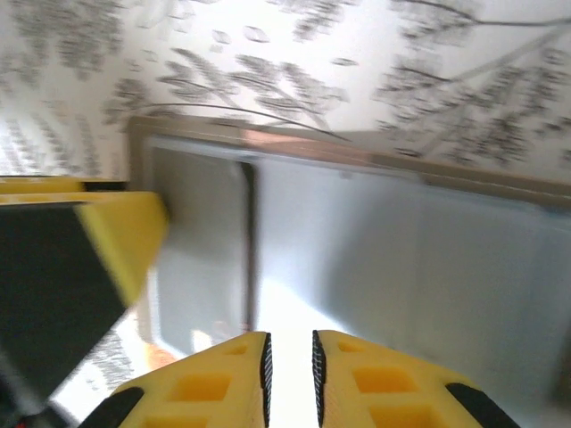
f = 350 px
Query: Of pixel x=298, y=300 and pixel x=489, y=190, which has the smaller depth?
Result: pixel x=489, y=190
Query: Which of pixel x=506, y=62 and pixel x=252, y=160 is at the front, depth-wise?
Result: pixel x=506, y=62
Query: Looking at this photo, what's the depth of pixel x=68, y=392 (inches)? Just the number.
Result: 10.6
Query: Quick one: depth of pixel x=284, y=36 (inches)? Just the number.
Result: 3.8
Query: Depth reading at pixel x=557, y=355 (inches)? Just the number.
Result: 3.1
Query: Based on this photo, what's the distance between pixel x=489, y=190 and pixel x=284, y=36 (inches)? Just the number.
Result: 2.6
